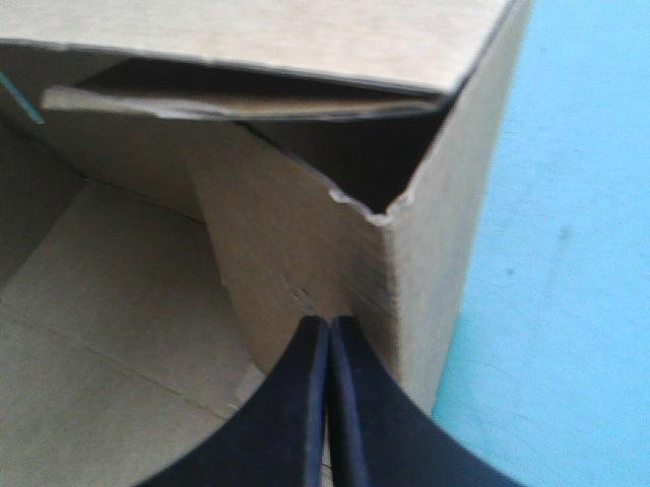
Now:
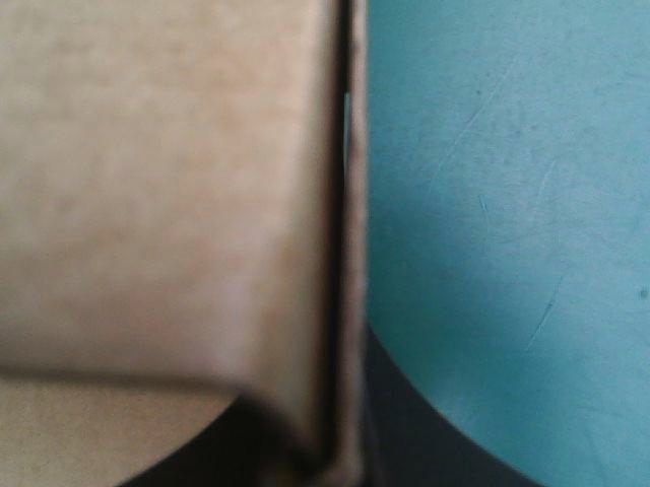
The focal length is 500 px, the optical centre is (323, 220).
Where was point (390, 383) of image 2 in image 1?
on the gripper
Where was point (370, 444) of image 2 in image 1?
on the gripper
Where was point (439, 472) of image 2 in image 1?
on the gripper
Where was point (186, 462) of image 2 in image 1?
on the gripper
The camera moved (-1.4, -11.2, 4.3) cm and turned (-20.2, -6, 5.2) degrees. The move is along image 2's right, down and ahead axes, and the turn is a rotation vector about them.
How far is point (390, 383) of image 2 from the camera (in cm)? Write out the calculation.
In image 1: it moves with the camera, so can't triangulate
Estimated depth: about 8.8 cm
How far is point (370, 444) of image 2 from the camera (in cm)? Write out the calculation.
In image 1: it moves with the camera, so can't triangulate
Estimated depth: about 7.0 cm
